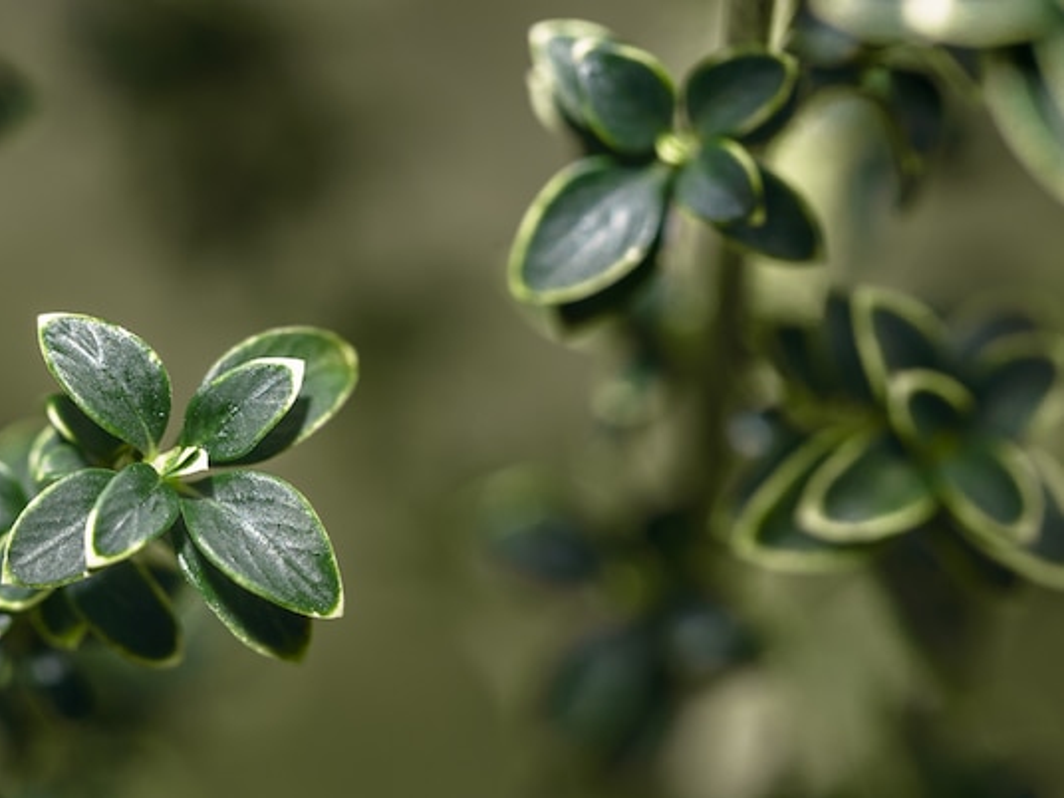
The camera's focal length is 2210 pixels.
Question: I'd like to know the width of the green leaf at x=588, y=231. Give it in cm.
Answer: 1.2

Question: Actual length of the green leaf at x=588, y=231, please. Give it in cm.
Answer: 1.9

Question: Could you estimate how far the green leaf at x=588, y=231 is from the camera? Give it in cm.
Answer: 21.2

